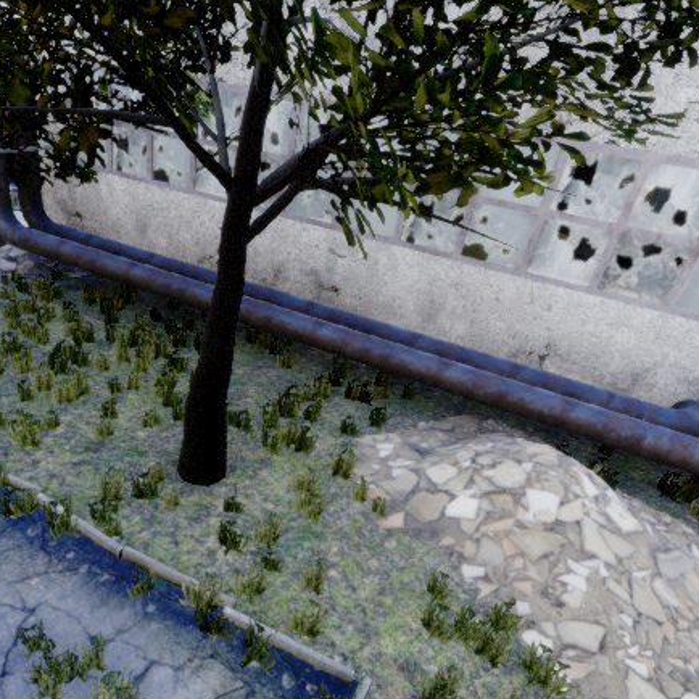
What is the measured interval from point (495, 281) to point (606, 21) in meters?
7.14

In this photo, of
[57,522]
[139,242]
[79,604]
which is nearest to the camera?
[79,604]

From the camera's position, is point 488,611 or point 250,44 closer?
point 250,44

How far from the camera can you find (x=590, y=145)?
32.5 ft

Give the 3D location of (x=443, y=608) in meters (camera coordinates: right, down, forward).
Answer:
(1.01, 2.82, 5.50)

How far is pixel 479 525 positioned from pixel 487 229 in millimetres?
8296

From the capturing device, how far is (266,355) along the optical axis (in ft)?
38.1

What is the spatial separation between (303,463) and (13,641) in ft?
15.0

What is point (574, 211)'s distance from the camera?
19786 millimetres

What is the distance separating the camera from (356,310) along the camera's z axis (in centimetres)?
1228

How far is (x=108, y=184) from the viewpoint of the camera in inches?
538

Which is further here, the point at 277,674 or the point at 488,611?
the point at 488,611

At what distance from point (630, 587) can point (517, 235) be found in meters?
8.68

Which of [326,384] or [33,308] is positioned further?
[33,308]

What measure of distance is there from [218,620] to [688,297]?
18528mm

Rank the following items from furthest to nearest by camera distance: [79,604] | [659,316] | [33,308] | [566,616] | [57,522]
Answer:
[33,308] > [659,316] > [566,616] > [57,522] > [79,604]

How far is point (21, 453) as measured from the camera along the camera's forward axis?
688cm

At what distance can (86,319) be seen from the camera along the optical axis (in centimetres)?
1141

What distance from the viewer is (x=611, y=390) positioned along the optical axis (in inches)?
430

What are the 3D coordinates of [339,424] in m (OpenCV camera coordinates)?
(-0.23, 1.41, 9.47)

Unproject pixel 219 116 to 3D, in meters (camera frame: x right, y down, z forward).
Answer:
(-1.60, -2.80, 6.41)

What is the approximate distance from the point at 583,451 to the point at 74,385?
953 centimetres

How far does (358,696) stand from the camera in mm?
4666
